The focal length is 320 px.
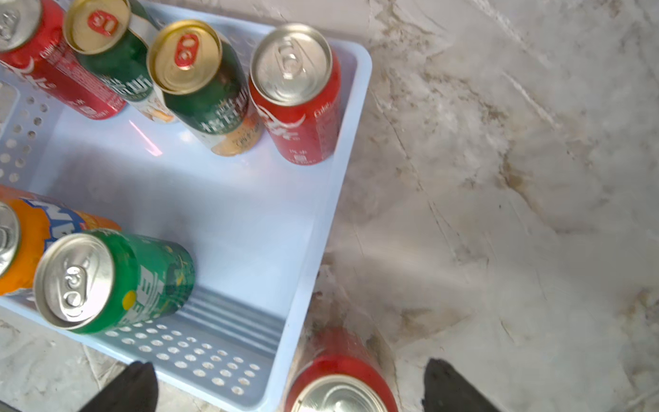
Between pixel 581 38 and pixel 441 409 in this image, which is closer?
pixel 441 409

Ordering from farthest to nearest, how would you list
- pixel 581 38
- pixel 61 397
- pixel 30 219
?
pixel 581 38 > pixel 61 397 > pixel 30 219

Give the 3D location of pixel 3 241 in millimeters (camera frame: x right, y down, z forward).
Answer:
(-216, 22, 186)

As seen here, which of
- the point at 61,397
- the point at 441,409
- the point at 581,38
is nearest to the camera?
the point at 441,409

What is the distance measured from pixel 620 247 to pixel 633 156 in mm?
77

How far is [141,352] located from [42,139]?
0.863 feet

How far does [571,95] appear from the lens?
32.1 cm

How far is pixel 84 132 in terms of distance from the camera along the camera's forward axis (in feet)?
1.05

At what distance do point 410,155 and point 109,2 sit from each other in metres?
0.28

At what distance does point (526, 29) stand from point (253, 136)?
28.3 centimetres

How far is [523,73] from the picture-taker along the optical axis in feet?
1.07

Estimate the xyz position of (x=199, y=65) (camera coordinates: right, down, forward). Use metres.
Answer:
(-0.089, -0.090, 0.206)

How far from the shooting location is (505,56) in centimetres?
32.9

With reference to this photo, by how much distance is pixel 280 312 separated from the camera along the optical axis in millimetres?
287

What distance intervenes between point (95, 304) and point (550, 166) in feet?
1.22

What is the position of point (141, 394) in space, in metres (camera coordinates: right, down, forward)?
(-0.052, 0.049, 0.084)

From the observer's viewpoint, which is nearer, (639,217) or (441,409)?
(441,409)

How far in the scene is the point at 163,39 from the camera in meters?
0.21

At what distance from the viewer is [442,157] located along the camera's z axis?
31.3cm

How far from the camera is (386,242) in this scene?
0.30 meters

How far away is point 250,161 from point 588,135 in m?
0.31

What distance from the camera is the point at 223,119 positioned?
0.779ft

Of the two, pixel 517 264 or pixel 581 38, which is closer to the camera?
pixel 517 264
